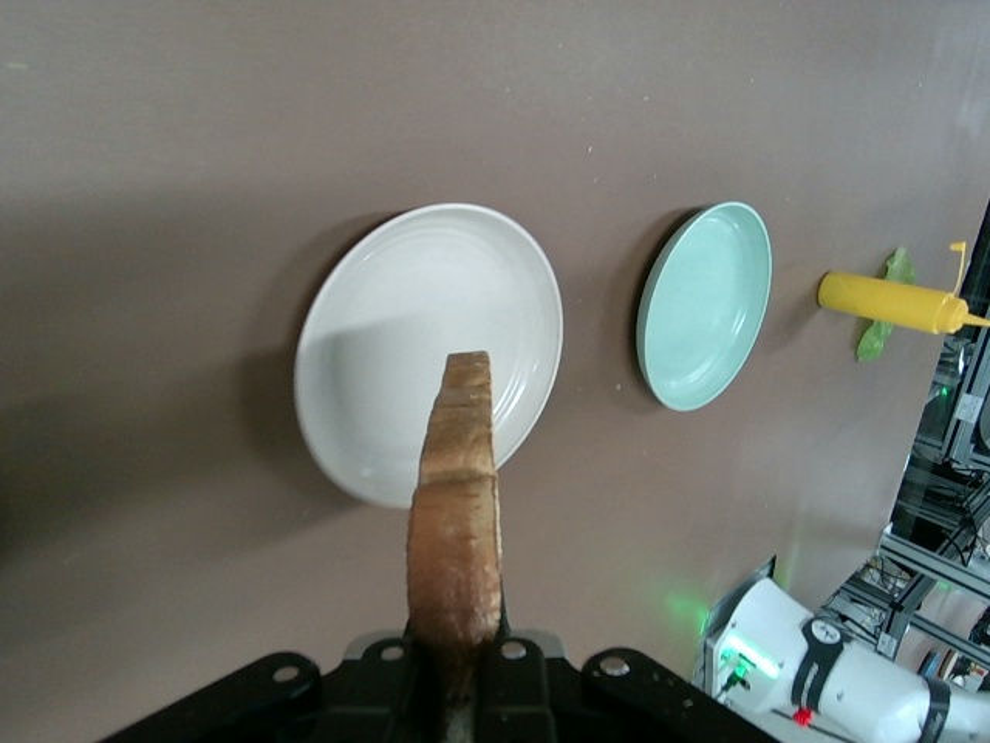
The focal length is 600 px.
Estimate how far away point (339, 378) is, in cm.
35.1
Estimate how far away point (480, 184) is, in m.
0.393
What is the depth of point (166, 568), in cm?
33.6
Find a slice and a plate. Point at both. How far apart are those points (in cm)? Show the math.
Slice: pixel (455, 511), depth ≈ 12.6 cm
Plate: pixel (416, 311), depth ≈ 37.5 cm
Gap in the image plane ≈ 8.1 cm
Depth gap = 37.5 - 12.6 = 24.9 cm
Distance = √(gap in the image plane² + depth gap²) = √(8.1² + 24.9²) = 26.2 cm
